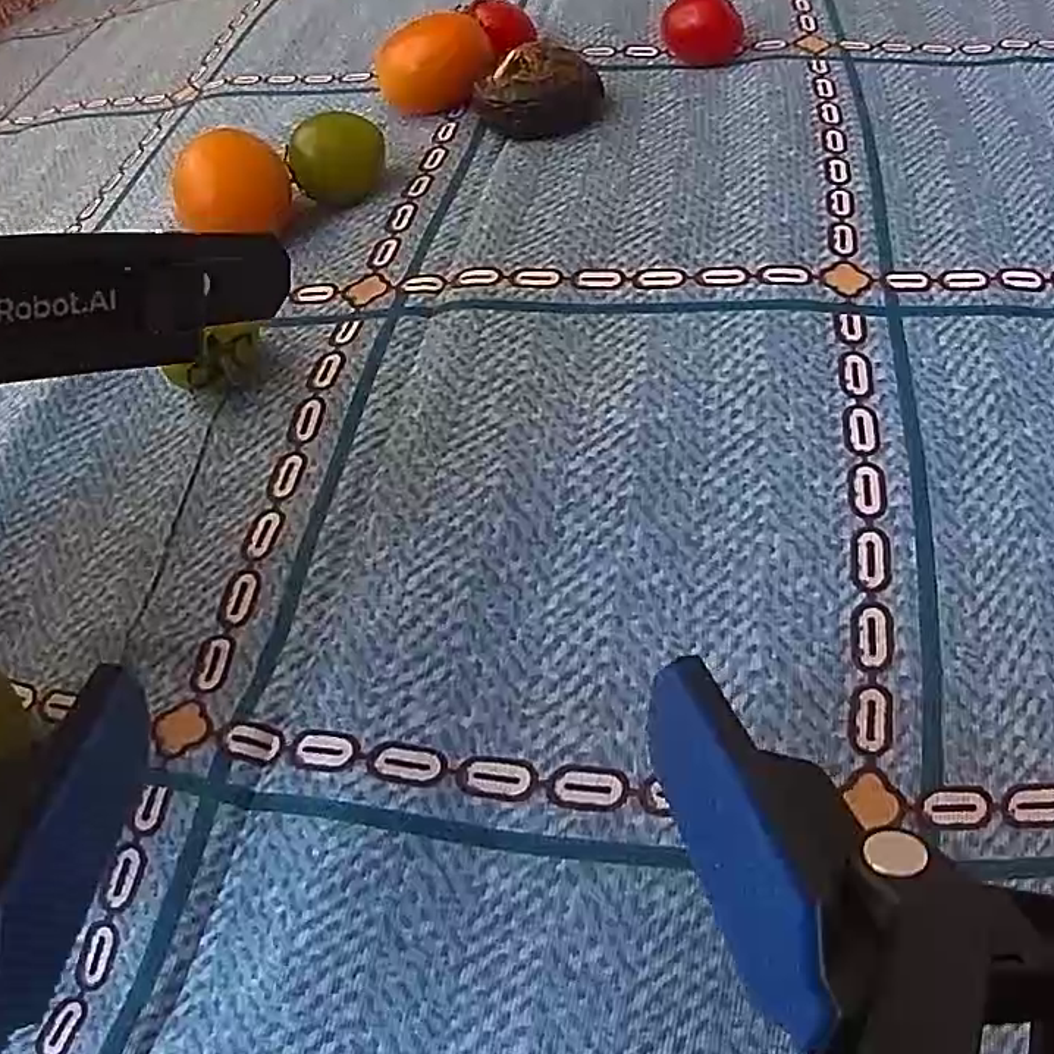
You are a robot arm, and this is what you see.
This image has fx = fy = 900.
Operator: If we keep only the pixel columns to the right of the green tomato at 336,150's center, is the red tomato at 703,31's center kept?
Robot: yes
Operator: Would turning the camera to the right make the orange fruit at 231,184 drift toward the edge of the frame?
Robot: yes
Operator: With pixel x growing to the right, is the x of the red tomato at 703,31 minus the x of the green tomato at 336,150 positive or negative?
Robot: positive
